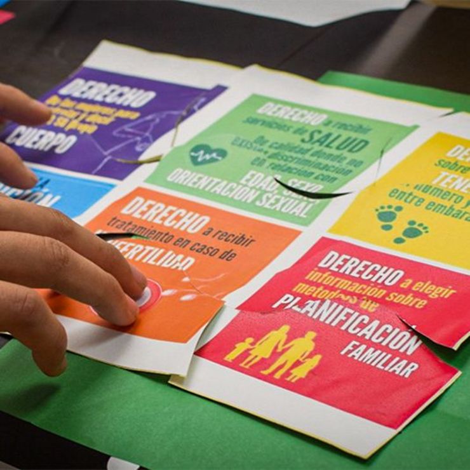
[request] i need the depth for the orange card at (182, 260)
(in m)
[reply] 0.502
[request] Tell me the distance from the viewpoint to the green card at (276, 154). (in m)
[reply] 0.561
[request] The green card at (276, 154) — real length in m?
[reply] 0.114
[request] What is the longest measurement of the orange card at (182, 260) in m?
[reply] 0.099
